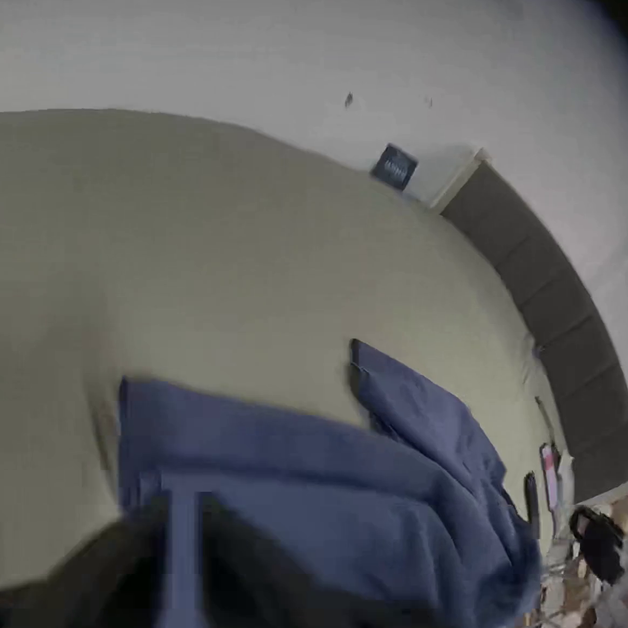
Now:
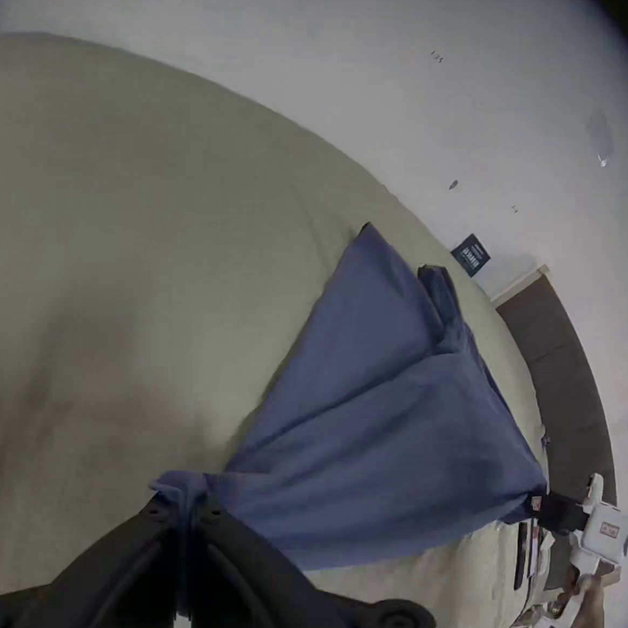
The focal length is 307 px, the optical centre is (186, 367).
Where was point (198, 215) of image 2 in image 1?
out of view
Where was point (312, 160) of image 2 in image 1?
[134, 175]
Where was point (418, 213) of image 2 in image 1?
[318, 144]
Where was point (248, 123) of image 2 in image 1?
[34, 173]
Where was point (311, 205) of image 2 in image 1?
[109, 299]
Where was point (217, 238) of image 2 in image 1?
out of view
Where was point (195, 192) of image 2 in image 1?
out of view
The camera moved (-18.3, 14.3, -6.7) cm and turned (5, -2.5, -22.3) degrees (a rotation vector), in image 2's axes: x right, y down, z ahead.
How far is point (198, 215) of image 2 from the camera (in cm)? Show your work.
Match in image 1: out of view, so can't triangulate
Depth ≈ 22.1 cm
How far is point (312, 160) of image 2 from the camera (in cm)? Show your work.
Match in image 1: (134, 175)
Lens distortion: too large to triangulate
Depth ≈ 43.6 cm
